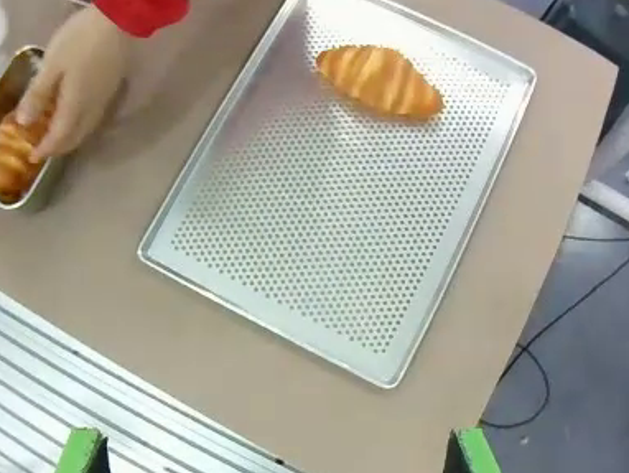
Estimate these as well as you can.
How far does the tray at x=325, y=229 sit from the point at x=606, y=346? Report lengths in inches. Approx. 47.0 in.
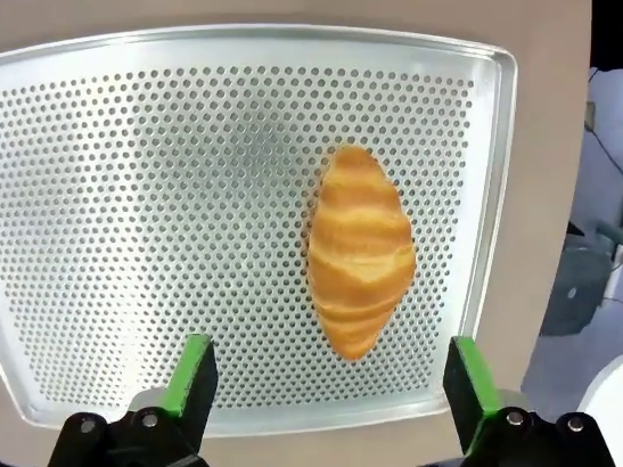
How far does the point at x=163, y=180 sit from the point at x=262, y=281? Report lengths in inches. Approx. 3.8 in.
